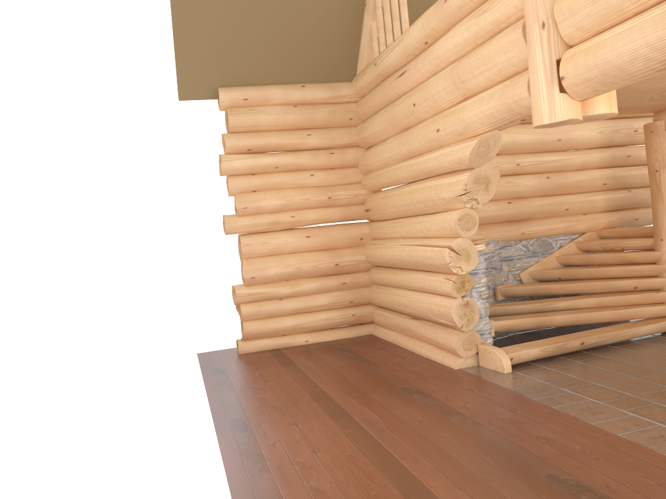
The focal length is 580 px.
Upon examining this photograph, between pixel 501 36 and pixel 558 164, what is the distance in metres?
3.92

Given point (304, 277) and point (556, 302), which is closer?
point (556, 302)

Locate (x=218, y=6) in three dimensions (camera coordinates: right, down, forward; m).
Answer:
(-1.70, -3.61, 8.58)

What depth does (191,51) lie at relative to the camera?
29.2 ft

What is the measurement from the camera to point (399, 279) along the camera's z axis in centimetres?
872

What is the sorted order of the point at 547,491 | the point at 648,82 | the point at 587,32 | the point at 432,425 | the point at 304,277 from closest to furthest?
the point at 547,491
the point at 587,32
the point at 432,425
the point at 648,82
the point at 304,277

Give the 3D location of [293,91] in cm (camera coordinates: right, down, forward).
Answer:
(-66, -264, 961)

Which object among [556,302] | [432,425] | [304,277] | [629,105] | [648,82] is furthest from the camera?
[304,277]

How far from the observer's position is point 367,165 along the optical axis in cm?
955

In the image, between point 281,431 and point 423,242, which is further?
point 423,242

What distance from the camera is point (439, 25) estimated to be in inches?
269

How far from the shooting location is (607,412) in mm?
5165

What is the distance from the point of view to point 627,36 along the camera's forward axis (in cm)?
407

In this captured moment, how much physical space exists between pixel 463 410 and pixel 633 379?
6.33 feet

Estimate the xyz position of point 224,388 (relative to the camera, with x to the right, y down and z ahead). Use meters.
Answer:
(-1.40, 1.79, 7.42)

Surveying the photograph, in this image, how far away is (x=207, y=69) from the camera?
914cm

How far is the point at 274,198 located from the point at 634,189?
5868 mm

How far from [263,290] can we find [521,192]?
14.4ft

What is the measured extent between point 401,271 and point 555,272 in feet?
7.57

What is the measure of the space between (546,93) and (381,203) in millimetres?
4463

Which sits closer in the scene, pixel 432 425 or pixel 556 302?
pixel 432 425

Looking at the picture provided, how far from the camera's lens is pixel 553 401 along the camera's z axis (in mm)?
5610

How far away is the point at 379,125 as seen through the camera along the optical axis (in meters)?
8.80
